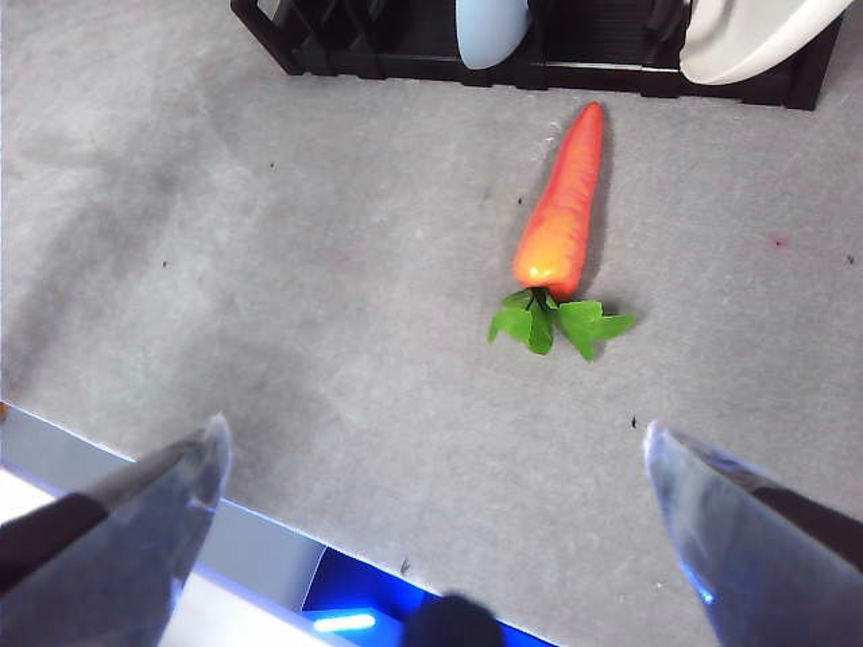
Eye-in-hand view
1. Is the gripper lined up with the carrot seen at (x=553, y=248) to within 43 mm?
no
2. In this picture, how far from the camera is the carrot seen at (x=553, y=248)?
It's about 360 mm away.
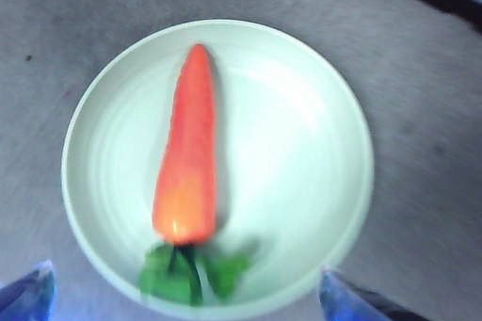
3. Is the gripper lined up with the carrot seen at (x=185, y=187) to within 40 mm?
yes
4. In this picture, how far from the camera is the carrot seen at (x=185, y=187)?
It's about 256 mm away.
